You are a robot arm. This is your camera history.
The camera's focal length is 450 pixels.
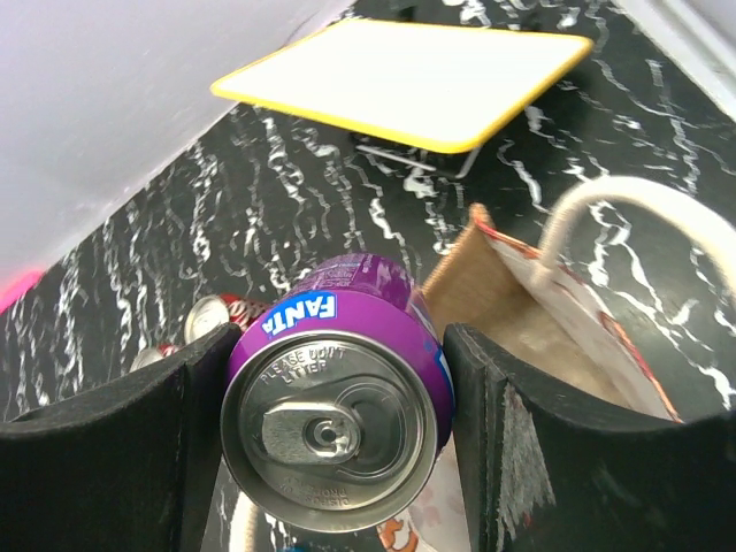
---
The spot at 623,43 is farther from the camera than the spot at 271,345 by 29 cm.
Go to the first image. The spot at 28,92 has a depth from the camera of 56 cm.
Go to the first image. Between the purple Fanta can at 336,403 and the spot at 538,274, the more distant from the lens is the spot at 538,274.
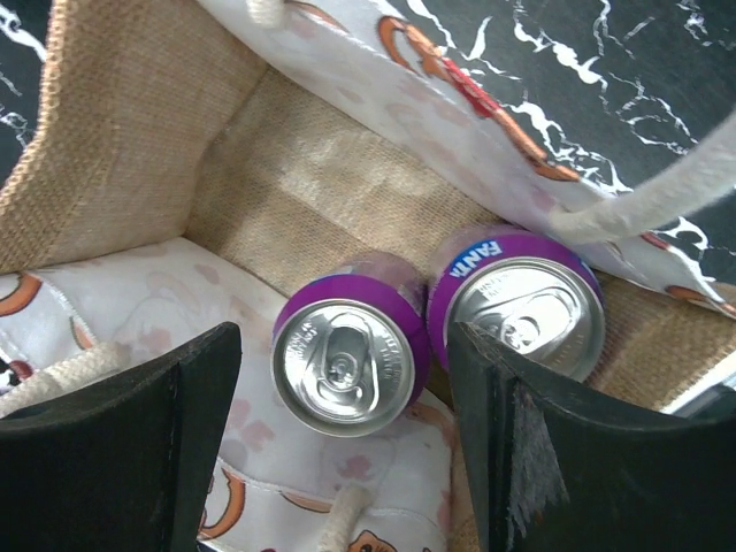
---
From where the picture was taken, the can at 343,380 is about 16 cm away.
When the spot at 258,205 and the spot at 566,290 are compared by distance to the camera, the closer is the spot at 566,290.
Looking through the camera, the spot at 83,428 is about 7 cm away.
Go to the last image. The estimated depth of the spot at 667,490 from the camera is 5 cm.
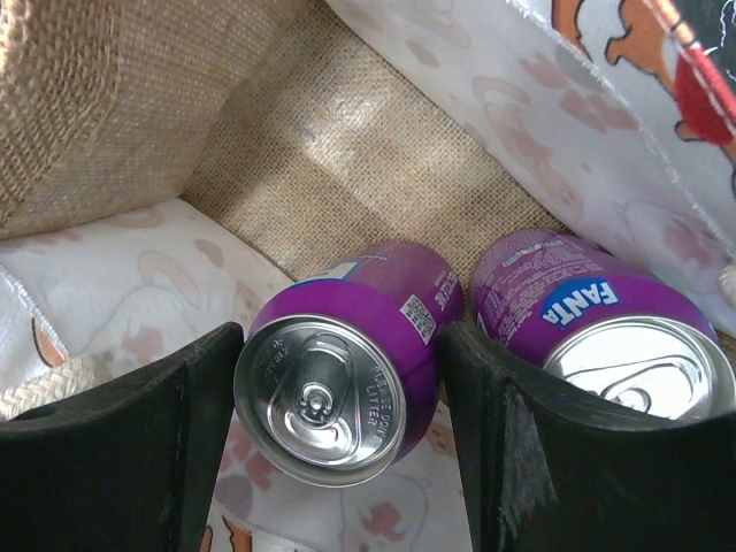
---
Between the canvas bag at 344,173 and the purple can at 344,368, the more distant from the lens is the canvas bag.
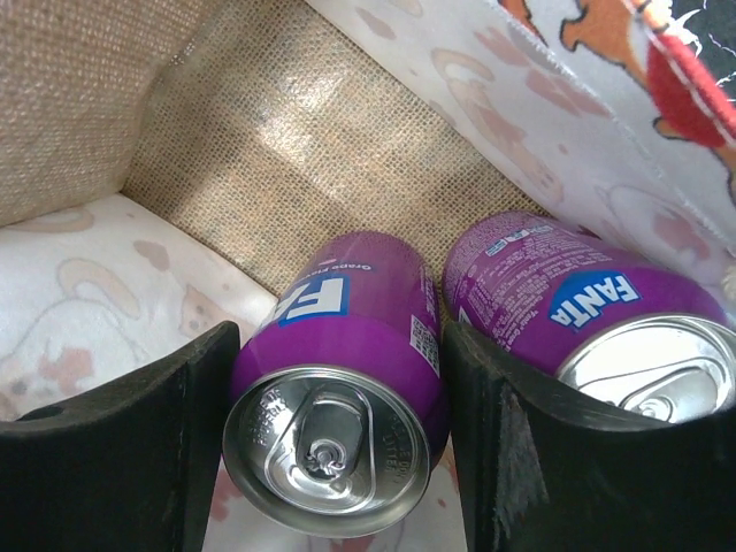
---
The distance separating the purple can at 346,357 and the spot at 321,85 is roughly 13 cm.
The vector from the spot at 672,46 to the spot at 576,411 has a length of 6 cm.
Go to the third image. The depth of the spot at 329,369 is 12 cm.
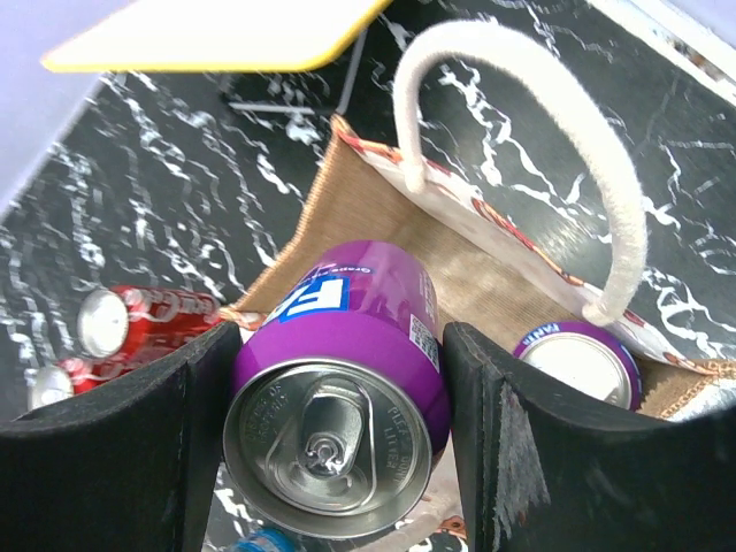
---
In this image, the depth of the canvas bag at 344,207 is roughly 27 cm.
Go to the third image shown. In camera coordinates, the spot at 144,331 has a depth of 15 cm.
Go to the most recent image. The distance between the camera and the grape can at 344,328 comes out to 12 cm.
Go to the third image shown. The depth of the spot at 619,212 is 14 cm.
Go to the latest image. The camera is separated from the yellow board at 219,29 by 34 cm.
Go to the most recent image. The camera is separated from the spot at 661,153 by 31 cm.
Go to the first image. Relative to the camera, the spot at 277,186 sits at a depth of 57 cm.
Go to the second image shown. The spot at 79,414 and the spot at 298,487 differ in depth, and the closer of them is the spot at 79,414.
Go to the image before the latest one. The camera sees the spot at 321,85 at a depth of 19 cm.
